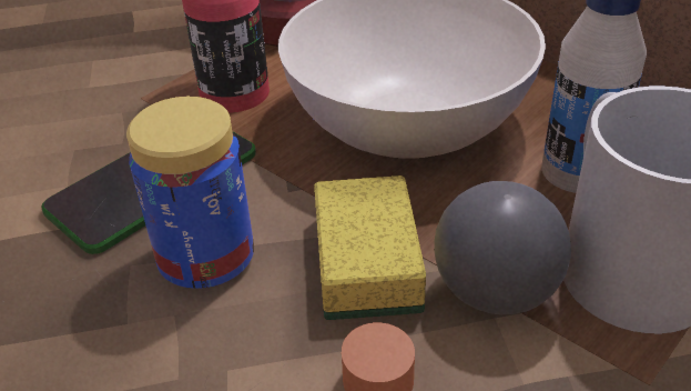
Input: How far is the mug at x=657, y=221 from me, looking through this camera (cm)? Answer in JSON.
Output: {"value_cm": 37.7}
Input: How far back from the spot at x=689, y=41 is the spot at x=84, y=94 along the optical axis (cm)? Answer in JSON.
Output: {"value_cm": 8.6}
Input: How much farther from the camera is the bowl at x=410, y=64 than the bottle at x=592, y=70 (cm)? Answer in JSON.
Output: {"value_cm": 16.5}
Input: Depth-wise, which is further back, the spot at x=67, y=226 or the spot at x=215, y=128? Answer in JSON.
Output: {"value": "spot at x=67, y=226"}
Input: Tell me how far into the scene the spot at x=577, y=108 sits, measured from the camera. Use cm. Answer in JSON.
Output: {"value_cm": 47.8}
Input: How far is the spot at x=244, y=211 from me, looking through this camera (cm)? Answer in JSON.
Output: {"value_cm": 44.7}
